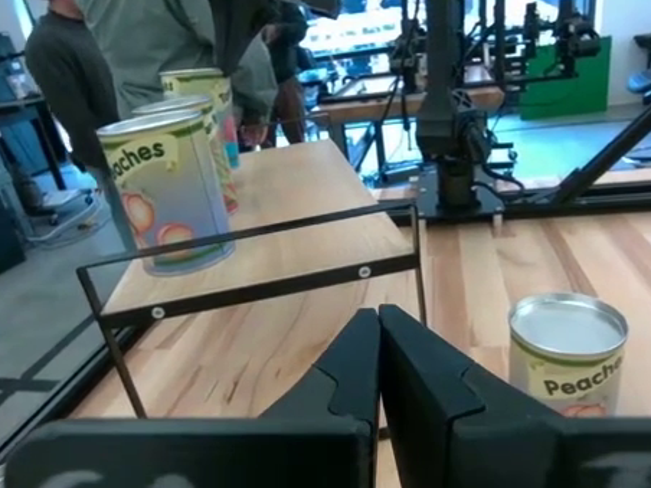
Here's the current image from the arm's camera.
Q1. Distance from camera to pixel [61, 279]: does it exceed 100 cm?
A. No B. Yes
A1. B.

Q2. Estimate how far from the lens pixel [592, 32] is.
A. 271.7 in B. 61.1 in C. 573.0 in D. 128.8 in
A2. B.

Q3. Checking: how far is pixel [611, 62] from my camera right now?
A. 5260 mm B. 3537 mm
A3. B.

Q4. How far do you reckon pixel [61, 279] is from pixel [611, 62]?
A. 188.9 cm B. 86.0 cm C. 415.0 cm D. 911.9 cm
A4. C.

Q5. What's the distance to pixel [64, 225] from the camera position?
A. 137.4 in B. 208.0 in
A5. A.

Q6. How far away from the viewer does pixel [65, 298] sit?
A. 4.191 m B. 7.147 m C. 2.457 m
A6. C.

